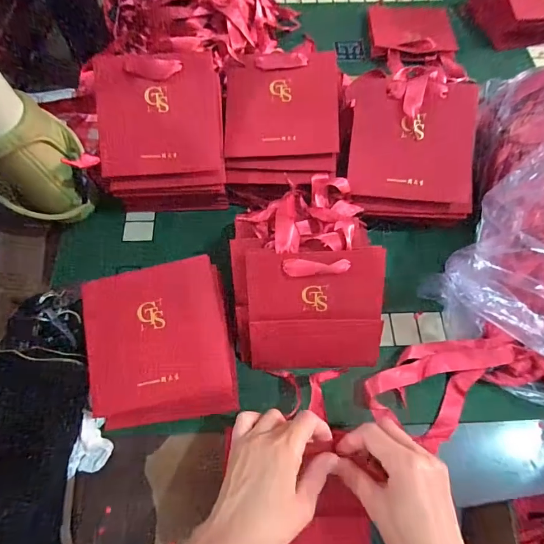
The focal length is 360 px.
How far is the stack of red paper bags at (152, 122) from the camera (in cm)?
46.1
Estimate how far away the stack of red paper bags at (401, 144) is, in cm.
44.6
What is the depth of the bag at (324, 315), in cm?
38.3
